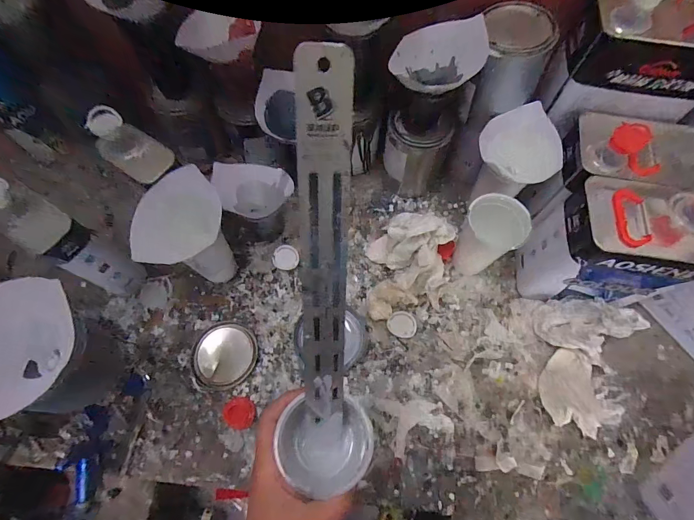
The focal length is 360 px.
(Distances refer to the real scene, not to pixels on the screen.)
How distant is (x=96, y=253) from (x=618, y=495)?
793mm

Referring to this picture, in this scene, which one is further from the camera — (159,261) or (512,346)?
(512,346)

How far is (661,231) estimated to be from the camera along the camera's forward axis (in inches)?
17.92

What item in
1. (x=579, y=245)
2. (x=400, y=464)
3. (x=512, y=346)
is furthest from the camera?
(x=512, y=346)

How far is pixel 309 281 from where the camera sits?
9.75 inches

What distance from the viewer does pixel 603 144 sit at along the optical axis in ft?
1.554

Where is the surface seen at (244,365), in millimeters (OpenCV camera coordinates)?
(-156, 161, 543)

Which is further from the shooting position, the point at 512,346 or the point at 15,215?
the point at 512,346

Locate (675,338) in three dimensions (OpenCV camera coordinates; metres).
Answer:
(0.514, 0.123, 0.557)

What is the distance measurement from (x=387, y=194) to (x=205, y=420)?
1.579 feet

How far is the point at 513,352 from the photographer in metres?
0.554

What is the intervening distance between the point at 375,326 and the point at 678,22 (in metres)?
0.554

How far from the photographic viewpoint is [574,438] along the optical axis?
0.510 metres

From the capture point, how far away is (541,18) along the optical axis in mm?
463

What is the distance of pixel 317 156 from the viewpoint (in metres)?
0.211

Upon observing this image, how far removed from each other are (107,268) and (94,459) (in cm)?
25.9

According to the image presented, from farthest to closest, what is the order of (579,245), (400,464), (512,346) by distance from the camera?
(512,346)
(400,464)
(579,245)

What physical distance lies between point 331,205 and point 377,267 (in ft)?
1.282

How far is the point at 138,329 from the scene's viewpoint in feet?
1.862

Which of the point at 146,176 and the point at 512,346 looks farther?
the point at 512,346

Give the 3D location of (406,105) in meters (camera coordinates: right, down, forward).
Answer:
(0.091, -0.235, 0.543)

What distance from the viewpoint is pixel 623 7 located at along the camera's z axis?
0.422 m

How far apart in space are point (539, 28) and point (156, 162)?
21.40 inches
